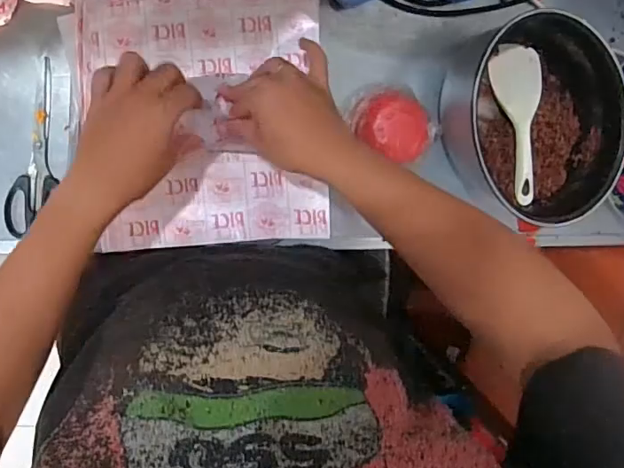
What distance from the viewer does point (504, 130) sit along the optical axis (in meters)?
0.657

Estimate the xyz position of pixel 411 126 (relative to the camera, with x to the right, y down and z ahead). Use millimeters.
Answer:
(110, -116, 584)

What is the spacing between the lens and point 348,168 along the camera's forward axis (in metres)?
0.438

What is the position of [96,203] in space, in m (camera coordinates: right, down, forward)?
(-0.165, -0.024, 0.397)

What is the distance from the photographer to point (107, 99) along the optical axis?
0.425 meters

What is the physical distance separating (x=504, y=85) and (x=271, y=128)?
1.135 feet

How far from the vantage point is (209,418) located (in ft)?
0.864

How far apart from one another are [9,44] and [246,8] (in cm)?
26.8

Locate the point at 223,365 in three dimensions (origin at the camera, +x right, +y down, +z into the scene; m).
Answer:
(-0.049, 0.074, 0.298)

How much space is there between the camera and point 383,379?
321mm

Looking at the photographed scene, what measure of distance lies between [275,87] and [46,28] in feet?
0.934

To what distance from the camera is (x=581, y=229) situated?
2.391ft

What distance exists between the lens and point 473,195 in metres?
0.674

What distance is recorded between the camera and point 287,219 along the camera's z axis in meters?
0.601

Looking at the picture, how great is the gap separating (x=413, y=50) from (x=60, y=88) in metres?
0.411

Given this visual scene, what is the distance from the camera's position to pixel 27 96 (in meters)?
0.529

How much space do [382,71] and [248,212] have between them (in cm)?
23.0
